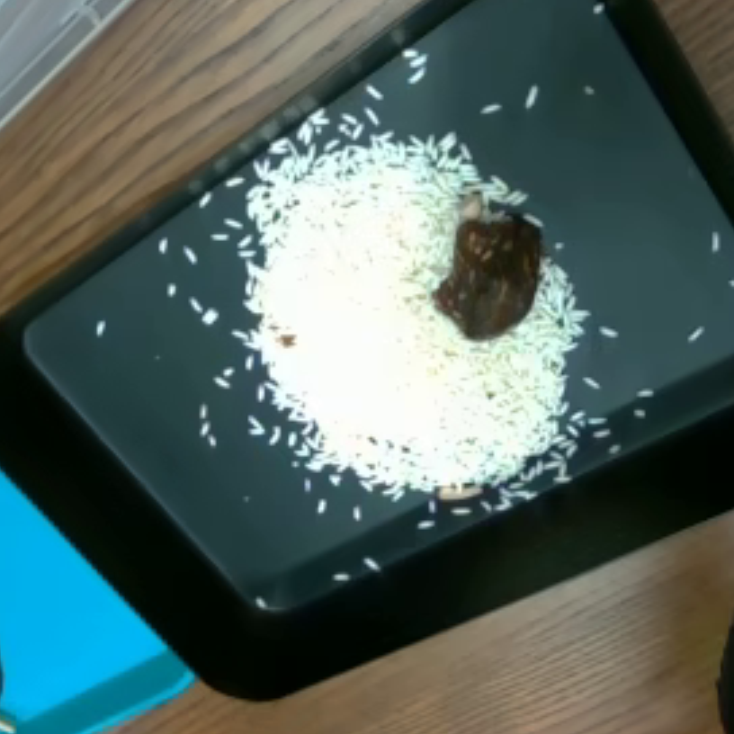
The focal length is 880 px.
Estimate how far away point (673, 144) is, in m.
0.275
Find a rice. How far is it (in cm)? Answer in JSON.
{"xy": [419, 406], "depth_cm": 33.0}
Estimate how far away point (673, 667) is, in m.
0.370
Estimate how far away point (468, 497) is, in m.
0.345
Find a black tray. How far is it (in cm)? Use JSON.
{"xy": [184, 514], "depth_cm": 37.3}
